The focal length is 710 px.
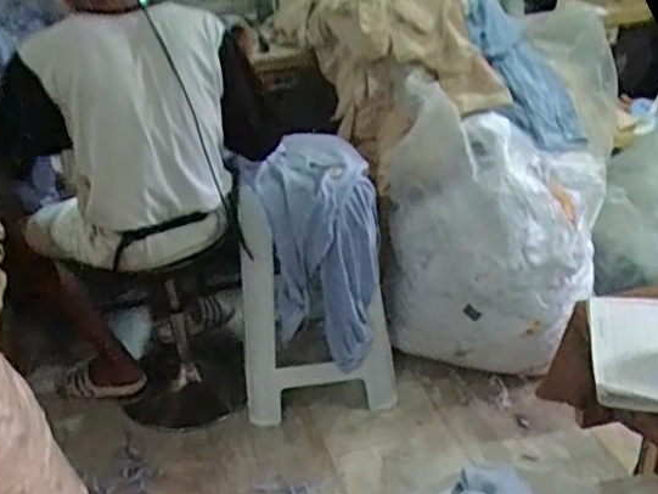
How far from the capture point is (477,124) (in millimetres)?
1779

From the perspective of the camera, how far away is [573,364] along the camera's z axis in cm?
75.7

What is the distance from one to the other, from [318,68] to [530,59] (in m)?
0.606

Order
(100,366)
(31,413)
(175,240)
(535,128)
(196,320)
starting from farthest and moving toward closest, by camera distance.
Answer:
1. (196,320)
2. (100,366)
3. (535,128)
4. (175,240)
5. (31,413)

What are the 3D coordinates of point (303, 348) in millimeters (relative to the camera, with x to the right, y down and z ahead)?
(-63, 251, 1744)

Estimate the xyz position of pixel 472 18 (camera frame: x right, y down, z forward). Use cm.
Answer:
(40.0, -63.6, 197.5)

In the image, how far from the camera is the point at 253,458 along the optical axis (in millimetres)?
1753

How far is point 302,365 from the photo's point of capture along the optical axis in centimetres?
177.8

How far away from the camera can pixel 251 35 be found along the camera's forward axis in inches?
81.21

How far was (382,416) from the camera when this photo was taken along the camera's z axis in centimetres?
182.0

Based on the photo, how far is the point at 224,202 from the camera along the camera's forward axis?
1.623 meters

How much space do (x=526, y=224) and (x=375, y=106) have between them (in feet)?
1.951

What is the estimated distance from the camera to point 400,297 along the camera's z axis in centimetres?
194.2

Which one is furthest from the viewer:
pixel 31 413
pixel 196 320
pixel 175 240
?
pixel 196 320

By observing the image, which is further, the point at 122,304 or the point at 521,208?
the point at 122,304

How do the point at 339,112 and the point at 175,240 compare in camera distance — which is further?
the point at 339,112

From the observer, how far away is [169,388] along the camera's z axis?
6.314 ft

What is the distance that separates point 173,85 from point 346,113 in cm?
82.0

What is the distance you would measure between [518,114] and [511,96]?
0.182 ft

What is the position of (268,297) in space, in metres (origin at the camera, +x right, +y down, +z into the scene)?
(-0.146, 0.121, 1.699)

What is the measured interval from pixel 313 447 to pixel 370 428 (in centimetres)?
15.2

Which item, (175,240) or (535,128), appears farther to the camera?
(535,128)

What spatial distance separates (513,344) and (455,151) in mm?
526
